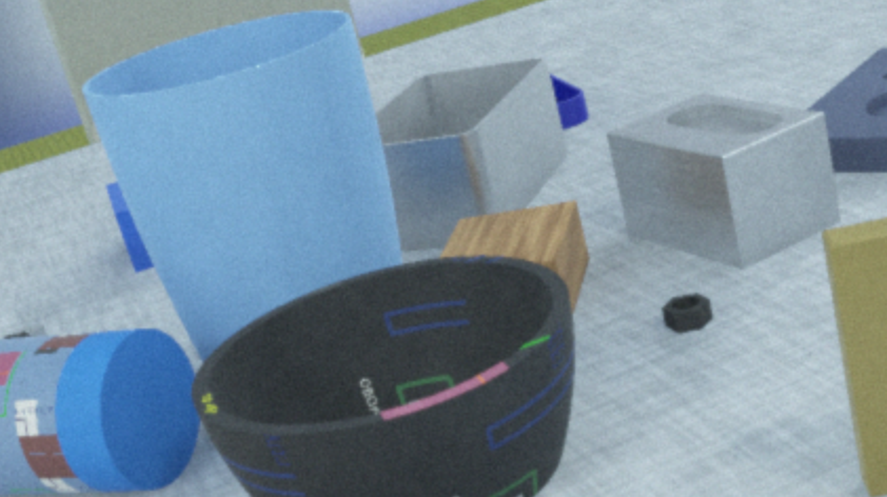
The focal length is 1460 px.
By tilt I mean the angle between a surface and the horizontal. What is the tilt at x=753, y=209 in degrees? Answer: 90 deg
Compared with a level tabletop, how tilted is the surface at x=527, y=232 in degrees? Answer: 0 deg
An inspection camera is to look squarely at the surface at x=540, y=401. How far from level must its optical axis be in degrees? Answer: 11 deg
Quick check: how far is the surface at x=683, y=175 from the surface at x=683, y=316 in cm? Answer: 6.3 cm
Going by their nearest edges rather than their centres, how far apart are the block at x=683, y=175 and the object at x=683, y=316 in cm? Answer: 3.1 cm
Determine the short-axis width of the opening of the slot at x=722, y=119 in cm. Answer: 2.2 cm
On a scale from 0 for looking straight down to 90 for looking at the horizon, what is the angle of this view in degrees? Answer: 71 deg
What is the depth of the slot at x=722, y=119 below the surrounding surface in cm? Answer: 0.4 cm
